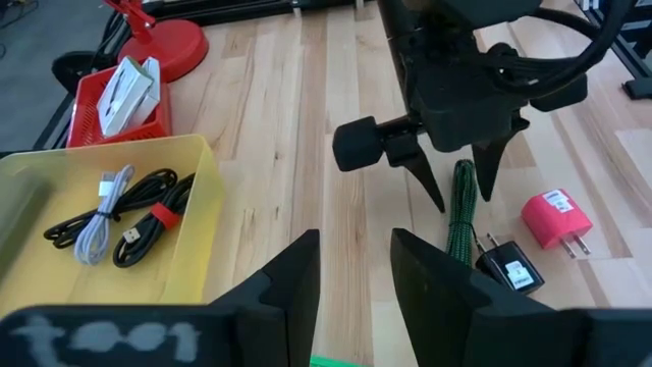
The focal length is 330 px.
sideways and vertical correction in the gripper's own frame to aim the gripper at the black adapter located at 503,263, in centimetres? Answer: Move 12.8 centimetres right and 9.0 centimetres down.
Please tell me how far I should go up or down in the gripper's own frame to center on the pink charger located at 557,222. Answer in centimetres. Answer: It's 6.5 centimetres down in the gripper's frame.
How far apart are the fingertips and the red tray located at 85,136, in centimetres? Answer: 43.0 centimetres, roughly.
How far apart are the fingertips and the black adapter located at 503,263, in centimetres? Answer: 20.1 centimetres, roughly.
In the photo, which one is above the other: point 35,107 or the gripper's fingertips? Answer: In the photo, point 35,107 is above the gripper's fingertips.
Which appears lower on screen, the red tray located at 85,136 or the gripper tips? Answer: In the shot, the gripper tips appear lower than the red tray located at 85,136.
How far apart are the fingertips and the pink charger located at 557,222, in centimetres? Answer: 24.1 centimetres, roughly.
